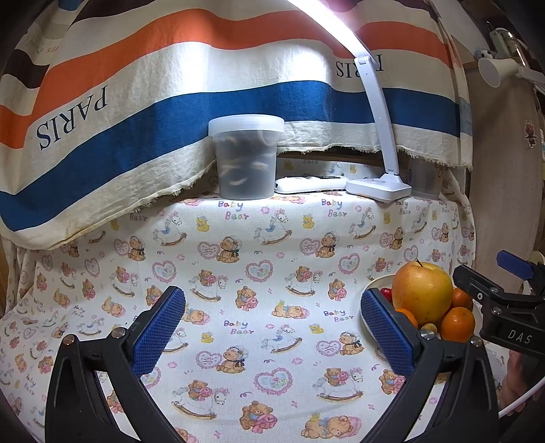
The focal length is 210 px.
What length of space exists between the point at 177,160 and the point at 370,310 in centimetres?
24.0

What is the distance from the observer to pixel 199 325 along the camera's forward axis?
237 mm

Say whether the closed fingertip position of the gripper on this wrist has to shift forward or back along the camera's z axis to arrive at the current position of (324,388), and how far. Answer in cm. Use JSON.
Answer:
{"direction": "forward", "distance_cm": 1.9}

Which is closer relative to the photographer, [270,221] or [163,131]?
[163,131]

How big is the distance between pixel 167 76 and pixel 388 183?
356 millimetres

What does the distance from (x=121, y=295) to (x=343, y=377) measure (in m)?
0.314

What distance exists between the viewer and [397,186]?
293 millimetres

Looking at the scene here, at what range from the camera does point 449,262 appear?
0.297m

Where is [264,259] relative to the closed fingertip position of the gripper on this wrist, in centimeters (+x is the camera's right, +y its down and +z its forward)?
(-0.8, 0.7, 14.5)

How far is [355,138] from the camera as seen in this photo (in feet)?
1.173

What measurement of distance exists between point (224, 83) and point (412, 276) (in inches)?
14.81

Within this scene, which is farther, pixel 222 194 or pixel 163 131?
pixel 222 194

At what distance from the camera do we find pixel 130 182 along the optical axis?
19.4 centimetres

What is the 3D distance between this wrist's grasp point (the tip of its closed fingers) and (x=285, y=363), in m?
0.121

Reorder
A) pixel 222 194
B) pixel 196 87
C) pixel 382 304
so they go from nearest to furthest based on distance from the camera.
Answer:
pixel 382 304 < pixel 196 87 < pixel 222 194

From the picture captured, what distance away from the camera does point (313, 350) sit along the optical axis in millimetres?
201

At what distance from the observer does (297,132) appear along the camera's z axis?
0.286m

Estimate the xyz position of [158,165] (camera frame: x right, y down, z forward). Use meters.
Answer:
(-0.128, -0.071, 0.205)

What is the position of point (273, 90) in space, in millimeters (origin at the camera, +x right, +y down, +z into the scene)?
(3, -211, 272)

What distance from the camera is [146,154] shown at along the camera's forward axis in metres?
0.194

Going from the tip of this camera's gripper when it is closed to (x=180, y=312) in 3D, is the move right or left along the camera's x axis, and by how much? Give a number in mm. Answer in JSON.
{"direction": "left", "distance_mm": 50}

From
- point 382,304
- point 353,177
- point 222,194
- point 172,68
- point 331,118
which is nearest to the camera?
point 382,304

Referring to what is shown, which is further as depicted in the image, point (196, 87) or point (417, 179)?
point (417, 179)

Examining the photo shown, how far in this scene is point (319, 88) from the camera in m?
0.255

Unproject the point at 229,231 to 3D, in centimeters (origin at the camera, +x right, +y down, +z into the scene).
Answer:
(-5.1, 0.5, 25.5)

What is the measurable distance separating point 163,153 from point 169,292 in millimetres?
173
